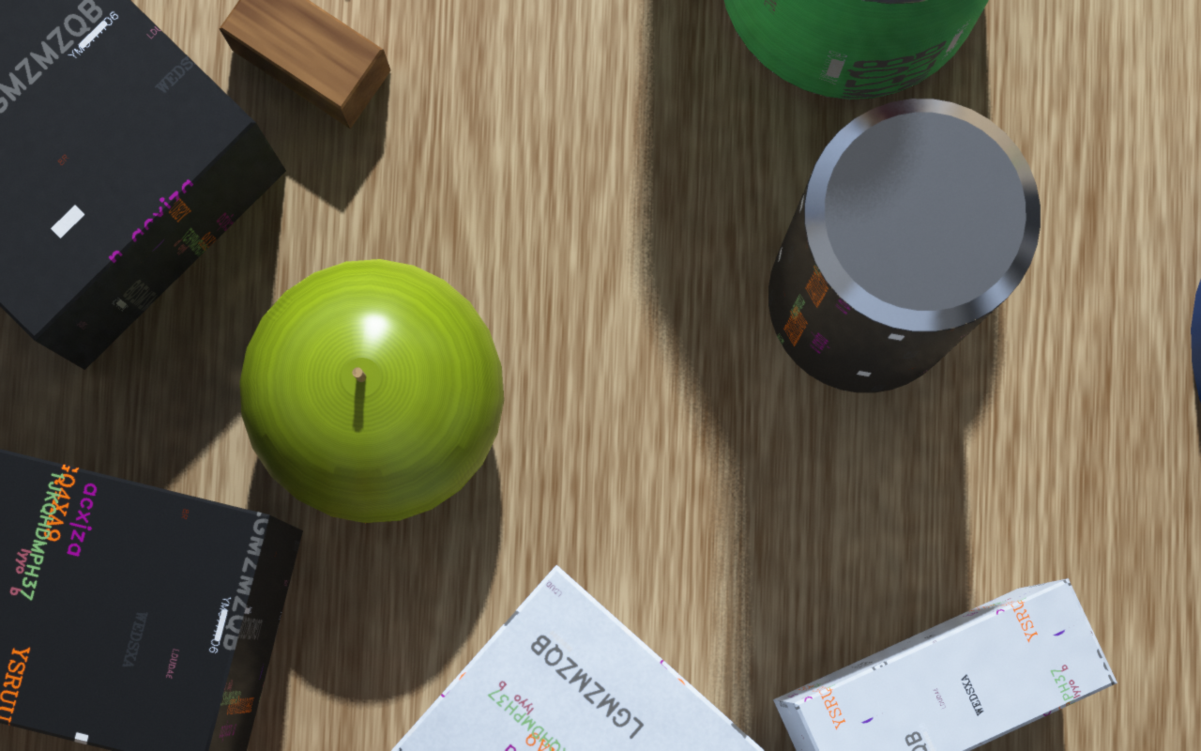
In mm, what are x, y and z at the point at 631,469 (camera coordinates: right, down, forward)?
(9, 26, 690)

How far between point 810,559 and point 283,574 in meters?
0.142

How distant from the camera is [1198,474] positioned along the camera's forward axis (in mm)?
690

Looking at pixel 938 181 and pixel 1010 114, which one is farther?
pixel 1010 114

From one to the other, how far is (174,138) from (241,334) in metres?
0.076

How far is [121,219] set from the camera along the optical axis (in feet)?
2.081

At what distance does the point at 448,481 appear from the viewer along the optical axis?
646mm

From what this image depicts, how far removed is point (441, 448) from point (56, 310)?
0.335ft

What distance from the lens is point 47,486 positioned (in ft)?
2.029

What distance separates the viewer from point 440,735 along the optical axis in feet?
1.588

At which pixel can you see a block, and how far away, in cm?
(309, 53), 67.8 cm

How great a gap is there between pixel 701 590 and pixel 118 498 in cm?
16.3

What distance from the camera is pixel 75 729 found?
2.006 feet

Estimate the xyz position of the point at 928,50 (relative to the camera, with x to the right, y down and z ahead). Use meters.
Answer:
(0.085, -0.084, 0.656)

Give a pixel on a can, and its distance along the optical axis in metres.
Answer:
[902,244], 0.562 metres

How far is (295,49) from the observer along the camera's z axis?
0.678 metres

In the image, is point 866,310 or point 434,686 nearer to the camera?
point 866,310

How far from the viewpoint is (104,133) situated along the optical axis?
637 millimetres
